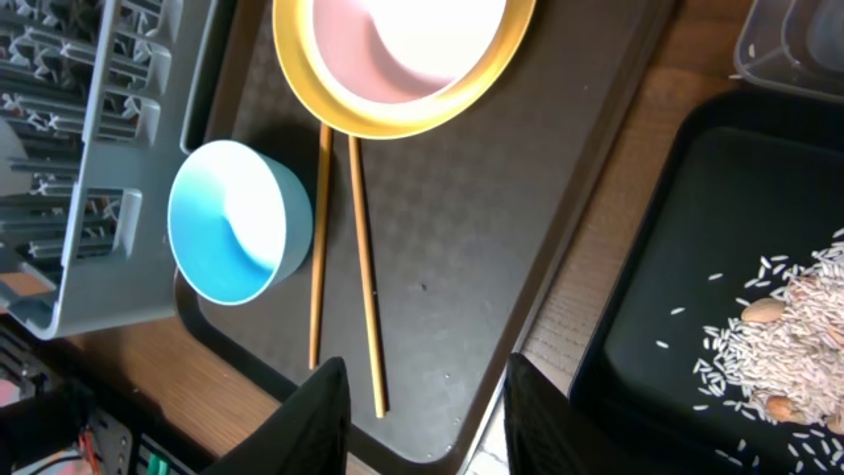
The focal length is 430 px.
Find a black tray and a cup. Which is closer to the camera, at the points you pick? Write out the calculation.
Black tray: pixel (748, 195), depth ≈ 21.8 cm
Cup: pixel (239, 206), depth ≈ 35.9 cm
Comparison: 21.8 < 35.9
Closer to the camera: black tray
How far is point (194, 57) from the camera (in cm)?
32.5
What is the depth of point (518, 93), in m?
0.26
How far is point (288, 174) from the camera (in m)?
0.32
